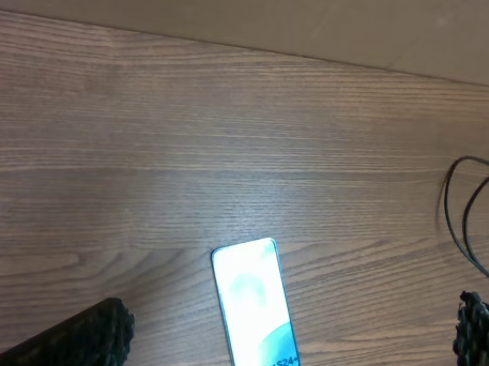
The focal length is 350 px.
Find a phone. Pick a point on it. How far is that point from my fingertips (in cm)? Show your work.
Where the fingertips would meet: pixel (293, 316), depth ≈ 9.5 cm
Phone: pixel (247, 272), depth ≈ 40.0 cm
Forward = object depth - fingertip depth = 40.0 - 9.5 = 30.5 cm
Right of the fingertips ≈ -5.6 cm
Down from the fingertips ≈ 5.7 cm
Straight-line distance = sqrt(forward^2 + right^2 + down^2) = sqrt(30.5^2 + (-5.6)^2 + 5.7^2) = 31.5 cm
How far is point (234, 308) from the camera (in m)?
0.389
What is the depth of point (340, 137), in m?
0.484
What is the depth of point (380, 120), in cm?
51.3
